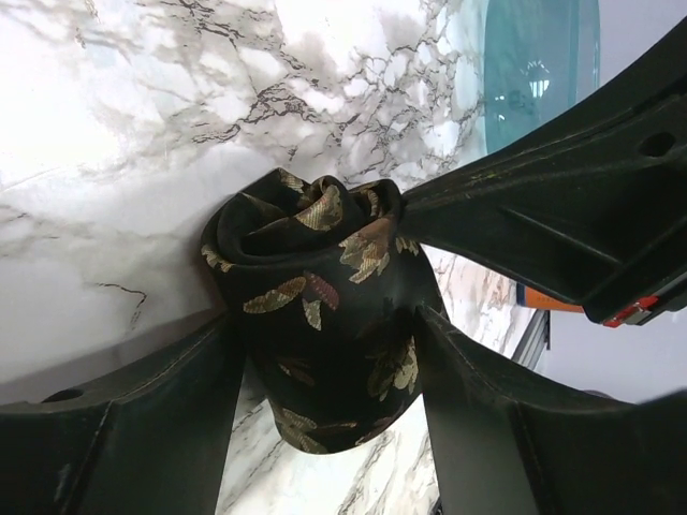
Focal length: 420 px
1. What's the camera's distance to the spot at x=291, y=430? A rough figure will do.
around 14 cm
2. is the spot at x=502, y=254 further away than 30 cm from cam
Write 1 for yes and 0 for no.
0
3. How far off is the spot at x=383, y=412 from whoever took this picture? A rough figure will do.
around 14 cm
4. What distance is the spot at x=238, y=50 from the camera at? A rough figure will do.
around 15 cm
